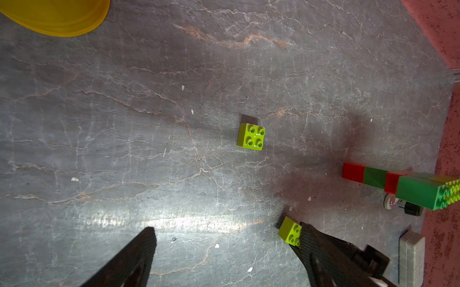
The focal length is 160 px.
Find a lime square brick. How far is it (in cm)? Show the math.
Pixel: (251, 134)
Edges: (249, 148), (253, 124)
Size in the image = sqrt((253 - 249)**2 + (148 - 124)**2) = 24 px
True size ~ 3.1 cm
Depth = focal length * true size / size in the image = 160 * 3.1 / 24 = 20.7 cm
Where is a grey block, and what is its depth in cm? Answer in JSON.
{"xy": [411, 240], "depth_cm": 47.7}
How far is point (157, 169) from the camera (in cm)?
19.3
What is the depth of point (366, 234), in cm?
40.8
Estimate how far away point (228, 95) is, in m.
0.223
